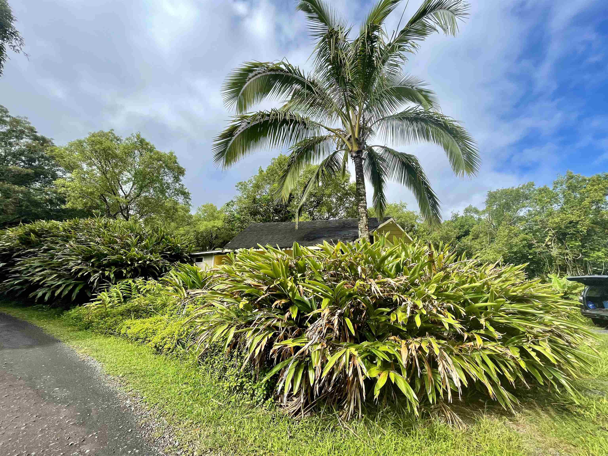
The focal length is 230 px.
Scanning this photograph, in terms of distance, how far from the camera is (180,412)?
2.19 metres

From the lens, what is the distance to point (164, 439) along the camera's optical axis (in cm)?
188

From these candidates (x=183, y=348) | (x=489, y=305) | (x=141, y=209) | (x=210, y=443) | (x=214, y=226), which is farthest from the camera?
(x=214, y=226)

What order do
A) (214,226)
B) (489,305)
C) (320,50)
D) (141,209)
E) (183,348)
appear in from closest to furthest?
1. (489,305)
2. (183,348)
3. (320,50)
4. (141,209)
5. (214,226)

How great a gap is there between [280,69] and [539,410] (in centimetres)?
728

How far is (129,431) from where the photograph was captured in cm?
198

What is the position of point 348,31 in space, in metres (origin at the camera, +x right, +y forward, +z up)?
(1.04, 5.46, 4.58)

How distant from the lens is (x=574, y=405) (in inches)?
85.0

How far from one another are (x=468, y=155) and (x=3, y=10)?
1514 cm

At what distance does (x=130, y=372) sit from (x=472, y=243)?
28.2 m

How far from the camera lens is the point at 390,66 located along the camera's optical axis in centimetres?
567

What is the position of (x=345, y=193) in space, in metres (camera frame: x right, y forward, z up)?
(3.44, 19.47, 2.90)

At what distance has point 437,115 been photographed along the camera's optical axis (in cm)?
617

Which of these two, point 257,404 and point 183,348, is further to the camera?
point 183,348

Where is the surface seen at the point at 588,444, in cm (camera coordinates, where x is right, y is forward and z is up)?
(210, 173, -160)

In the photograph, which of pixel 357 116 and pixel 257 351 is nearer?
pixel 257 351

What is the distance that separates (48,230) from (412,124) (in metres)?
12.0

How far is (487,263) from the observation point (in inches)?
123

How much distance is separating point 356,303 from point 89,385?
10.6ft

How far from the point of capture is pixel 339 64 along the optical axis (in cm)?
553

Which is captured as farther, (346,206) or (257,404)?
(346,206)

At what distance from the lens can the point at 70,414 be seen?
2166 millimetres

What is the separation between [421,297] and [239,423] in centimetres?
195
